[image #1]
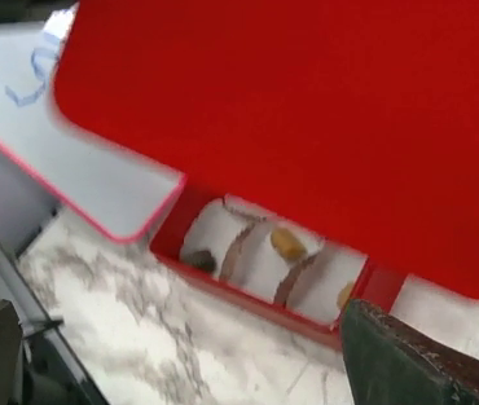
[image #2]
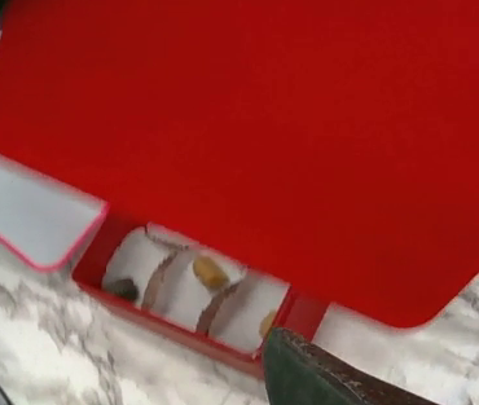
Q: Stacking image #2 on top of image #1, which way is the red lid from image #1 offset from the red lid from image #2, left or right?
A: right
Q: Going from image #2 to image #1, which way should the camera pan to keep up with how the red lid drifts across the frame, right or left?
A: right
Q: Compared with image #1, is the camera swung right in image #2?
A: yes
